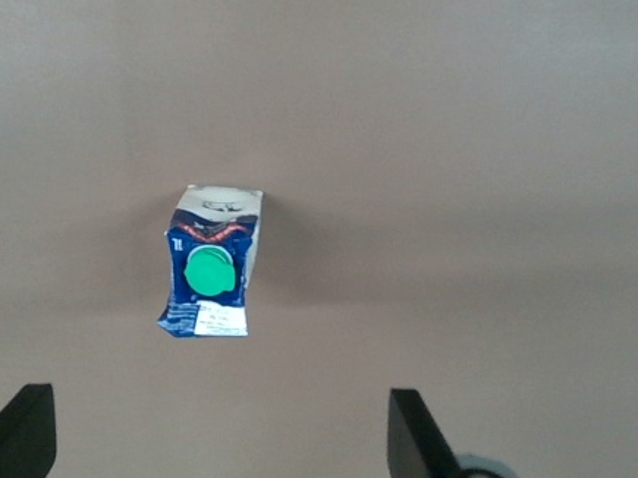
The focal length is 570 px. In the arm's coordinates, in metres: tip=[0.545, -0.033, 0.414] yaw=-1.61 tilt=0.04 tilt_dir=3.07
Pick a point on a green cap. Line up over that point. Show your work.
Green cap: at (210, 270)
Going straight down, the gripper lands at: (249, 197)
Gap right in the picture ≈ -0.025 m
Gap up in the picture ≈ -0.026 m
Picture right, in the arm's axes = (cos(yaw), sin(yaw)) = (cos(-1.61), sin(-1.61)) = (-0.039, -0.999)
Picture up, in the arm's axes = (-sin(yaw), cos(yaw)) = (0.999, -0.039)
Move = gap right × picture right + gap up × picture up = -0.025 × (-0.039, -0.999) + (-0.026) × (0.999, -0.039) = (-0.025, 0.026) m
New position = tip + move = (0.545, -0.033) + (-0.025, 0.026) = (0.520, -0.007) m
Length of the move = √((-0.025)² + 0.026²) = 0.036 m
Lined up before the move (within 0.02 m)? 0.036 ≥ 0.02, so no
